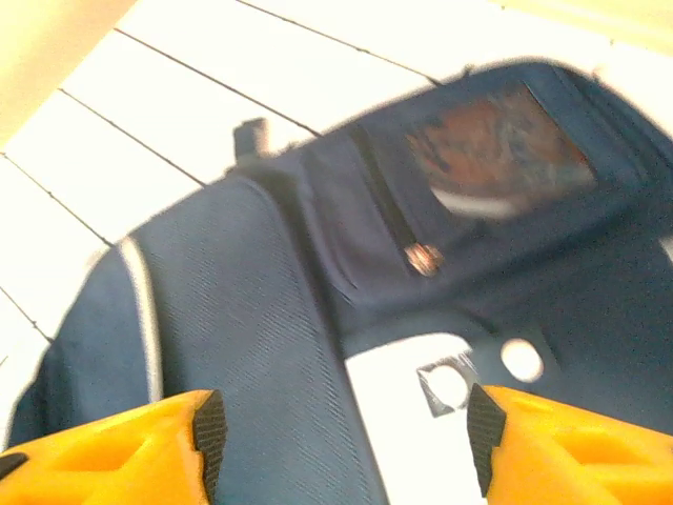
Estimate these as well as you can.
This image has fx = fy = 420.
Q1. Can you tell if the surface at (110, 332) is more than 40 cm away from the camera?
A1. No.

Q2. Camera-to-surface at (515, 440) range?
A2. 7.0 cm.

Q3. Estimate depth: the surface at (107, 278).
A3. 26.7 cm.

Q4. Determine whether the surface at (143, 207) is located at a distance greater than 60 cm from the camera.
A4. No.

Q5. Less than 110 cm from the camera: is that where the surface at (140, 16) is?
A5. Yes.

